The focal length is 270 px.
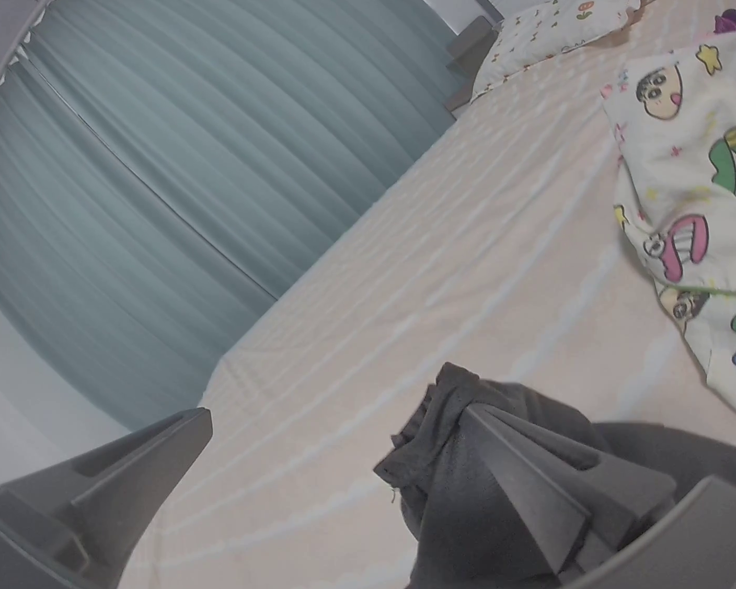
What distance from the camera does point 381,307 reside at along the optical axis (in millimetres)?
411

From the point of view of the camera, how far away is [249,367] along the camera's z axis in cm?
68.3

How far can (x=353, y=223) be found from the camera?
1.296 metres

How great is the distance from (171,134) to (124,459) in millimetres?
1468

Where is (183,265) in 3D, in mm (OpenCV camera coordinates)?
(-934, -139, 1174)

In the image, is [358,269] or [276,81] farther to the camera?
[276,81]

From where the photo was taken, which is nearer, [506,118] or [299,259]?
[506,118]

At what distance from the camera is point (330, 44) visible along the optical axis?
97.0 centimetres

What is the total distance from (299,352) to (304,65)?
127.0cm

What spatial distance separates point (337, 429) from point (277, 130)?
124.9 centimetres

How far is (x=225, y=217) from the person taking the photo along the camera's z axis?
3.755 ft

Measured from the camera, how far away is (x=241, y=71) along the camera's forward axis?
3.009 feet

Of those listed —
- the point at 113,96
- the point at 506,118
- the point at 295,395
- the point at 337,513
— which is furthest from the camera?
the point at 113,96

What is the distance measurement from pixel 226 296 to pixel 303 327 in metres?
0.896

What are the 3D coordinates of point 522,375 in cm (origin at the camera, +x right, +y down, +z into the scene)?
(11.5, 6.0, 18.7)

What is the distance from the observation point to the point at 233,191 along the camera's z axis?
111.4 centimetres

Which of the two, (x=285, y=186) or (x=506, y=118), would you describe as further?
(x=285, y=186)

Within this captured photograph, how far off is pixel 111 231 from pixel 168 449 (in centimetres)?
163.6

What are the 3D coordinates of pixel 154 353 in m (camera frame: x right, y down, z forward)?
(-1.264, 0.377, 1.306)

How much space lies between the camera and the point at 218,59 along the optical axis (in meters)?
0.865

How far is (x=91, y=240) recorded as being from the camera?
989mm

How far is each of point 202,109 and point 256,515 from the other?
1456mm

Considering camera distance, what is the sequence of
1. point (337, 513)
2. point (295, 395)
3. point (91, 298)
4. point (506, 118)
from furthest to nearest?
point (91, 298)
point (506, 118)
point (295, 395)
point (337, 513)
